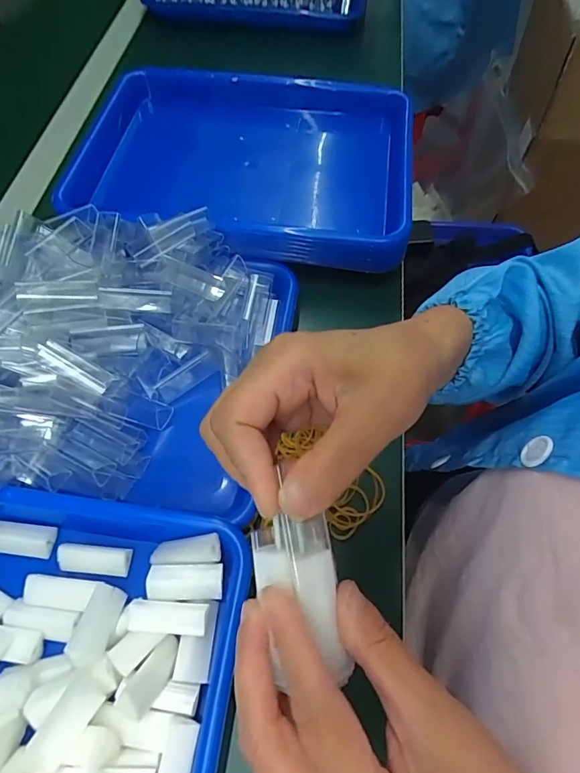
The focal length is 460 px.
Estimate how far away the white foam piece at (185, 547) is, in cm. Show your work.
Endpoints: (151, 554), (221, 551)
Actual size: about 4.5 cm
Size in pixels = sqrt((221 - 151)^2 + (554 - 551)^2) = 70 px
Depth = focal length * actual size / size in pixels = 460 * 4.5 / 70 = 29.6 cm
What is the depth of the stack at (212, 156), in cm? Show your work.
Endpoints: (57, 187), (411, 229)
Actual size: about 37.0 cm
Size in pixels = sqrt((411 - 57)^2 + (229 - 187)^2) = 356 px
Depth = focal length * actual size / size in pixels = 460 * 37.0 / 356 = 47.8 cm
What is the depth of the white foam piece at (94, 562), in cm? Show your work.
Endpoints: (56, 556), (130, 563)
Actual size: about 5.0 cm
Size in pixels = sqrt((130 - 56)^2 + (563 - 556)^2) = 74 px
Depth = focal length * actual size / size in pixels = 460 * 5.0 / 74 = 31.1 cm
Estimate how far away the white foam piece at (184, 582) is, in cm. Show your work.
Endpoints: (145, 583), (222, 581)
Actual size: about 4.9 cm
Size in pixels = sqrt((222 - 145)^2 + (583 - 581)^2) = 77 px
Depth = focal length * actual size / size in pixels = 460 * 4.9 / 77 = 29.3 cm
